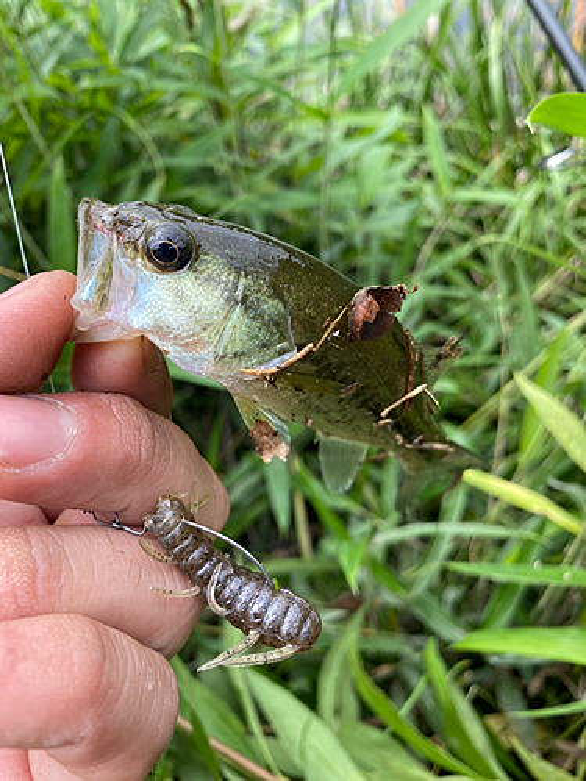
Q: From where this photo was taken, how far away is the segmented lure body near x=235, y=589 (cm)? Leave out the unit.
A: 15.0
